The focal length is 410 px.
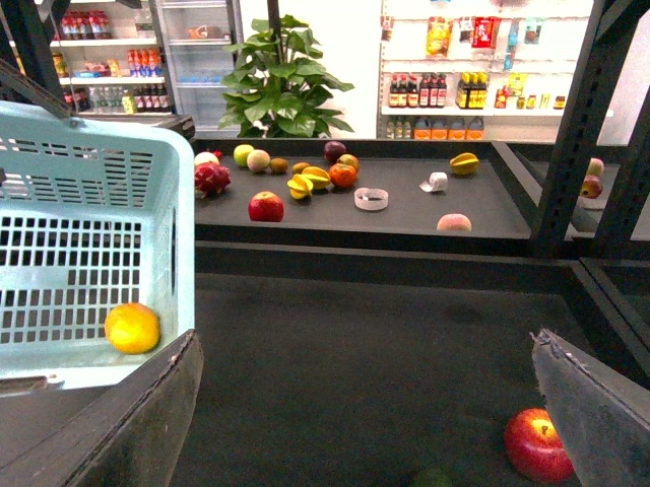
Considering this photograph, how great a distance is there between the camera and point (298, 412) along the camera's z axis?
579mm

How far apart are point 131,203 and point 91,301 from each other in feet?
0.49

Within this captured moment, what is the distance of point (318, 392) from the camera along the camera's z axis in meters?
0.61

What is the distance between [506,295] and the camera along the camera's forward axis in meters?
0.79

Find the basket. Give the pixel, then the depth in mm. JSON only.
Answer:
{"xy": [90, 244], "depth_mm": 557}

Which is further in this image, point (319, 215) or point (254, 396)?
point (319, 215)

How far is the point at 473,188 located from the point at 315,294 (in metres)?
0.70

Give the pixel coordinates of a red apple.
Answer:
(539, 444)

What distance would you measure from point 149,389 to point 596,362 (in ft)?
0.30

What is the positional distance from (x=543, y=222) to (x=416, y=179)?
23.53 inches

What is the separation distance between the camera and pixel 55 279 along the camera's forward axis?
53.9cm

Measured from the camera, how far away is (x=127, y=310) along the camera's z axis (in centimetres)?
50.1

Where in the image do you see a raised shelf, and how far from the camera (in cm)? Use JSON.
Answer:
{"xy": [406, 217], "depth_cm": 109.1}

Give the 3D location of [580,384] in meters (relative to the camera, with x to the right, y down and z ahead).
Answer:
(0.052, 0.028, 0.081)

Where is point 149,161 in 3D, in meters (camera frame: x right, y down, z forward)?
(-0.208, -0.103, 0.477)

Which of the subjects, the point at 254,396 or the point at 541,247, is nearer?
the point at 254,396

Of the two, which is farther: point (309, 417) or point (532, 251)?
point (532, 251)

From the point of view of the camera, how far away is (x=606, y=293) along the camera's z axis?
2.257 feet

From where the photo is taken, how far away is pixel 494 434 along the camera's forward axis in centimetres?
53.7

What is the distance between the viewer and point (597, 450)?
0.08 m
